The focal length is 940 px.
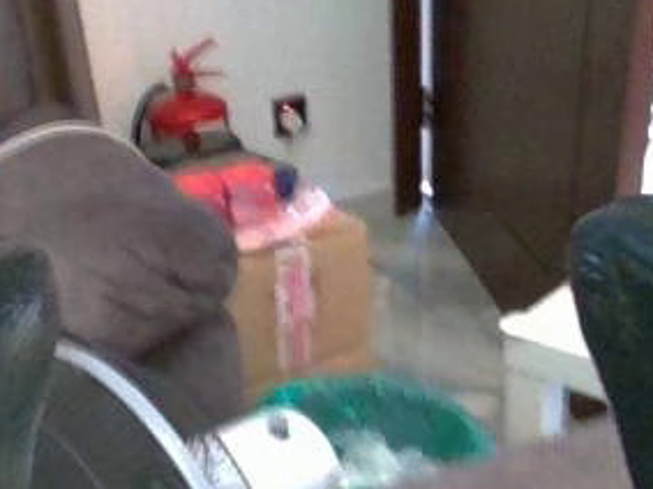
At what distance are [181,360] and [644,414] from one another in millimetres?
798

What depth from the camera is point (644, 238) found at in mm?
90

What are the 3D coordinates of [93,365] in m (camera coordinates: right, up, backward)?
(-0.166, -0.085, -0.638)

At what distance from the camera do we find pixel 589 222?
10.1 cm

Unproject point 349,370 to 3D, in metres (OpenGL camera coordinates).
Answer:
(0.026, -0.168, -1.253)

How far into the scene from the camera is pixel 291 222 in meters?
1.175

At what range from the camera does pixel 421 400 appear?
109.3 centimetres

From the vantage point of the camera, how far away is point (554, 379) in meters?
1.054

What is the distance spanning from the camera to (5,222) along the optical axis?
0.918m

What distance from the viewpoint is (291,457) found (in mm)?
760

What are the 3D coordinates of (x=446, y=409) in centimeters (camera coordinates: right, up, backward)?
(13.1, -18.7, -106.8)

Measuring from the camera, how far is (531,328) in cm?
107.7

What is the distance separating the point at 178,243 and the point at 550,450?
43.0 cm

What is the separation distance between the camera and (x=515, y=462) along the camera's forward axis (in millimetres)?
523

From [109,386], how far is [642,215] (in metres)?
0.570
